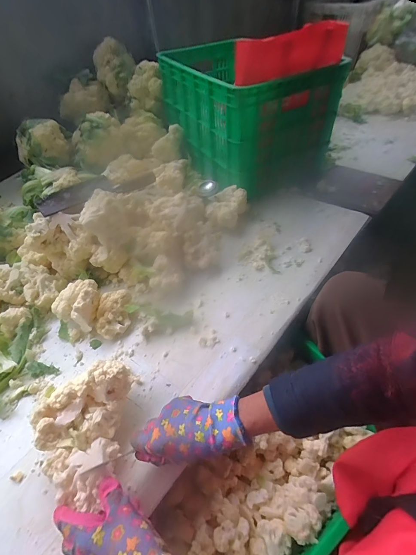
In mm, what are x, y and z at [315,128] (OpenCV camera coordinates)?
(291, -403, 807)

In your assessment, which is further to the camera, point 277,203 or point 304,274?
point 277,203

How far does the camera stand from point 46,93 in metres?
0.988

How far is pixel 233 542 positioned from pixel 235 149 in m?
0.780

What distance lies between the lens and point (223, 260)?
68.4 cm

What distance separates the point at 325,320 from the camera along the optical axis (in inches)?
20.09

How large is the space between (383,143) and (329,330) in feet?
2.853

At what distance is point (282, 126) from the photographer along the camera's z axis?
75.7cm

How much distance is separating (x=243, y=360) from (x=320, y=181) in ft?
2.027

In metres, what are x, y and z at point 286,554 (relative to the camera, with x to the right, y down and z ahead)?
(0.112, 0.397, 0.432)

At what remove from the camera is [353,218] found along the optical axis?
2.529 ft

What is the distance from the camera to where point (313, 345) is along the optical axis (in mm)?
616

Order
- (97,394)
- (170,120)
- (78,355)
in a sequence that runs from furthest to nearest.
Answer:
(170,120) > (78,355) > (97,394)

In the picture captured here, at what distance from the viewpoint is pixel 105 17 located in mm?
1120

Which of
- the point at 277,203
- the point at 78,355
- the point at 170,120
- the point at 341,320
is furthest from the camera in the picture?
the point at 170,120

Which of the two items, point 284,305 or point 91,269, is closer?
point 284,305

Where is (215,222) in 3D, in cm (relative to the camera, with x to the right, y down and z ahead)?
(2.0, -14.2, 76.4)

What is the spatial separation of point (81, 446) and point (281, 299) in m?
0.434

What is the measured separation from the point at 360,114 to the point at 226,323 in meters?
1.070

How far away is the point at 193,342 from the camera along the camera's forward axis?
0.577 m

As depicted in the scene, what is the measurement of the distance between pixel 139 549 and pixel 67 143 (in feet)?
3.166

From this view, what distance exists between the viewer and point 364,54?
143.1cm

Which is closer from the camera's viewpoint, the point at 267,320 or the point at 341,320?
the point at 341,320
